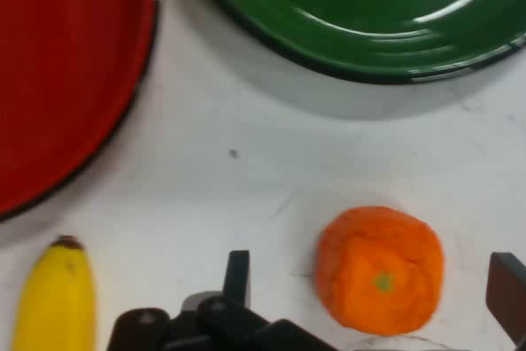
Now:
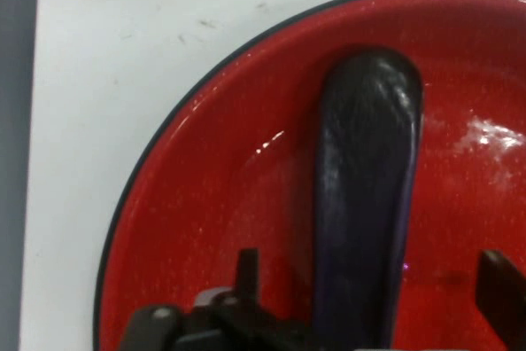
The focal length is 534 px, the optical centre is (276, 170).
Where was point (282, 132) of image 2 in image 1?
out of view
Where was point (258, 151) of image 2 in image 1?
out of view
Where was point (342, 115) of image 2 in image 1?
out of view
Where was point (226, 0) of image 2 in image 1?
out of view
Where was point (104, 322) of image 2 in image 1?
out of view
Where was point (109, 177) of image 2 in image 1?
out of view
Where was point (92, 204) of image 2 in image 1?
out of view
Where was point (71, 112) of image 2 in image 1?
out of view
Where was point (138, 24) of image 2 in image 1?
out of view
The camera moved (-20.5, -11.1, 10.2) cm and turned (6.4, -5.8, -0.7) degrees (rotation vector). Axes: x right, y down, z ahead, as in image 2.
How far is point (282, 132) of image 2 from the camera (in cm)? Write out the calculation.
Match in image 1: out of view, so can't triangulate
Depth ≈ 23.1 cm
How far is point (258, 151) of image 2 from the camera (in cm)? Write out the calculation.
Match in image 1: out of view, so can't triangulate
Depth ≈ 23.1 cm
